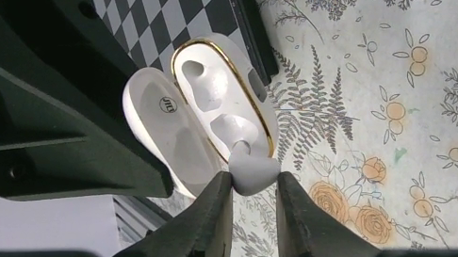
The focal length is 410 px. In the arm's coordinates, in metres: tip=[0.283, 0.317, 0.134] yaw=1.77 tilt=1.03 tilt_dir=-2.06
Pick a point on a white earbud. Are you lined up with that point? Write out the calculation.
White earbud: at (254, 170)
Where the gripper would land if it went straight down: (255, 180)
Error right in the picture ≈ 0.004 m
Error up in the picture ≈ 0.006 m
Picture right, in the arm's axes = (cos(yaw), sin(yaw)) = (cos(1.77), sin(1.77)) = (-0.198, 0.980)
Picture up, in the arm's axes = (-sin(yaw), cos(yaw)) = (-0.980, -0.198)
Move = error right × picture right + error up × picture up = 0.004 × (-0.198, 0.980) + 0.006 × (-0.980, -0.198) = (-0.007, 0.003) m
Goal = tip + move = (0.283, 0.317) + (-0.007, 0.003) = (0.276, 0.320) m
Distance to move = √((-0.007)² + 0.003²) = 0.008 m
Lined up (within 0.02 m)? 0.008 < 0.02, so yes
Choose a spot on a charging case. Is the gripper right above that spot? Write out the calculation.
Charging case: at (202, 111)
Where the gripper would land if it went straight down: (255, 180)
Error right in the picture ≈ -0.018 m
Error up in the picture ≈ 0.024 m
Picture right, in the arm's axes = (cos(yaw), sin(yaw)) = (cos(1.77), sin(1.77)) = (-0.198, 0.980)
Picture up, in the arm's axes = (-sin(yaw), cos(yaw)) = (-0.980, -0.198)
Move = error right × picture right + error up × picture up = -0.018 × (-0.198, 0.980) + 0.024 × (-0.980, -0.198) = (-0.020, -0.022) m
Goal = tip + move = (0.283, 0.317) + (-0.020, -0.022) = (0.263, 0.295) m
Distance to move = √((-0.020)² + (-0.022)²) = 0.030 m
Lined up (within 0.02 m)? 0.030 ≥ 0.02, so no
